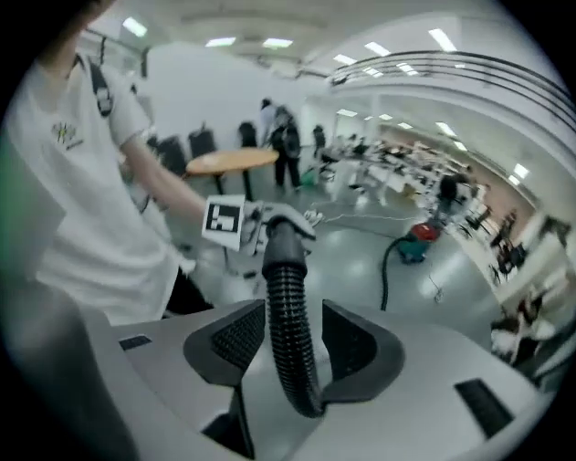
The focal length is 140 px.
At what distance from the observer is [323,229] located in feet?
5.767

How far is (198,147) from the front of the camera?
2.647m

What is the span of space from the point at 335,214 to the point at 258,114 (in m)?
3.471

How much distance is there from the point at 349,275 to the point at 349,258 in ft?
0.701

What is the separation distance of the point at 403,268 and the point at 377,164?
1692 millimetres

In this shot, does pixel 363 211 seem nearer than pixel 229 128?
Yes

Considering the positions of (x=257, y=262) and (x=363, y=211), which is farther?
(x=363, y=211)

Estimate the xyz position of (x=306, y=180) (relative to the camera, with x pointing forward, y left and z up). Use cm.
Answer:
(271.5, -37.0, 102.7)

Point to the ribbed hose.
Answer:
[289, 317]

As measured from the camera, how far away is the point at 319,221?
6.098 ft

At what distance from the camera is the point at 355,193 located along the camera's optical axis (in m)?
2.130

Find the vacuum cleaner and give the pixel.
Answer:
[420,237]

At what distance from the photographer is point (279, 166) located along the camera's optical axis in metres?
2.444

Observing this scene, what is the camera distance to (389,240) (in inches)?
64.80

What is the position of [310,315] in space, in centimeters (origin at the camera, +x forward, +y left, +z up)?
(99.1, -18.1, -68.1)

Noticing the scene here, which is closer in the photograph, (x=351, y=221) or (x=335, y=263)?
(x=335, y=263)

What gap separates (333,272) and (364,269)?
0.358m

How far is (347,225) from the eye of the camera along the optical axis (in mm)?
1832

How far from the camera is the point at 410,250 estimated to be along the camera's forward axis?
132.9 cm
